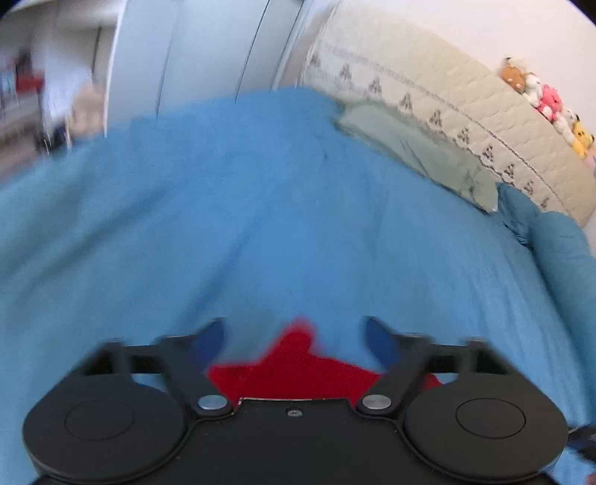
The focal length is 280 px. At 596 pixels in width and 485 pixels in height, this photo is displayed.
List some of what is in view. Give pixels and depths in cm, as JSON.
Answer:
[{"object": "cream quilted headboard", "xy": [428, 74], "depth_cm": 90.2}, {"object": "blue sheet", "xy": [260, 209], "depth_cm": 34.4}, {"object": "red garment", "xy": [298, 369], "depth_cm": 21.1}, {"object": "pale green pillow", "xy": [420, 149], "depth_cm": 77.4}]

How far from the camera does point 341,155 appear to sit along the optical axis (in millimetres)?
595

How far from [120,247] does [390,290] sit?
0.305 m

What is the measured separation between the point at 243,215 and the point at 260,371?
0.623 ft

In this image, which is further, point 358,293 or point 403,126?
point 403,126

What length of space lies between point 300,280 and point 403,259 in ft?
0.602

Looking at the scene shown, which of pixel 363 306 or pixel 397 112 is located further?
pixel 397 112

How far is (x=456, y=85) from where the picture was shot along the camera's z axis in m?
0.886

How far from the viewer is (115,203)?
25.2cm

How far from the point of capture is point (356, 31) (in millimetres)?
903

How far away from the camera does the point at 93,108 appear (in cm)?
43.5

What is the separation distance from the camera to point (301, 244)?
326 mm

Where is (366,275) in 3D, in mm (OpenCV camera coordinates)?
(85, 27, 329)

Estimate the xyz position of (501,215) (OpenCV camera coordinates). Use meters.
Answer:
(0.817, -0.151, 0.872)

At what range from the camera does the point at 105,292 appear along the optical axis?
0.189 meters

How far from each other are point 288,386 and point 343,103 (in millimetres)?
1169

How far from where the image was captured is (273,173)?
0.419 metres

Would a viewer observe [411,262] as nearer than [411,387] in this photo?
No
